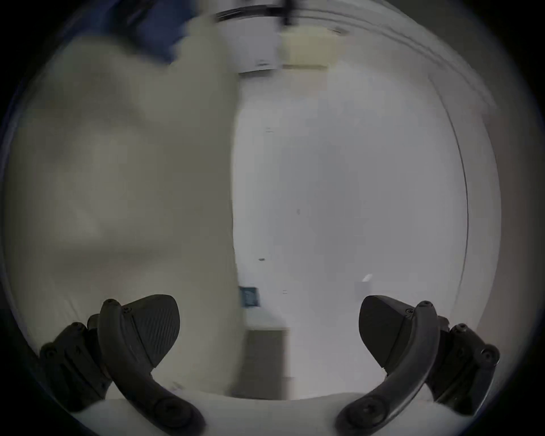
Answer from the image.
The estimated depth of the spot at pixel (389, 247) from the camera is 42.1 in.
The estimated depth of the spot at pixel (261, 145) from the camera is 44.9 in.
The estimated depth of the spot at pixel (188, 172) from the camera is 24.4 in.
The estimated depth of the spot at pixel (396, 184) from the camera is 41.1 in.
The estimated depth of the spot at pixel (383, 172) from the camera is 41.5 in.
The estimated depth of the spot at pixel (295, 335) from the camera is 45.3 in.
